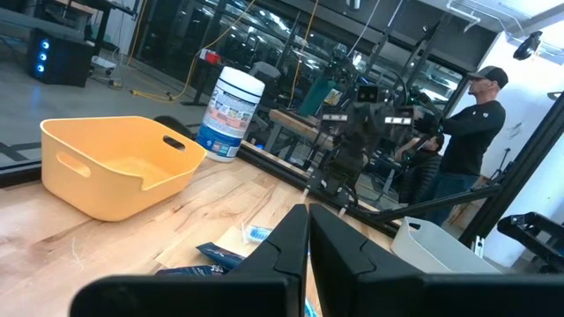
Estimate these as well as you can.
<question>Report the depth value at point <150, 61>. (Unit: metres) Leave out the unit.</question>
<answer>5.03</answer>
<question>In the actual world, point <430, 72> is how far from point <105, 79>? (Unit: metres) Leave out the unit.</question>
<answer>4.88</answer>
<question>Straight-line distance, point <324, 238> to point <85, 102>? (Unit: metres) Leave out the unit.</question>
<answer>3.61</answer>
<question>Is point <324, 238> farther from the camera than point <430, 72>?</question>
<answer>No.</answer>
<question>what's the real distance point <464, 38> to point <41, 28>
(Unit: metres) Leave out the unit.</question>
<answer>5.52</answer>
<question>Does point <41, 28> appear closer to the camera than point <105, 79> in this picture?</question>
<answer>Yes.</answer>
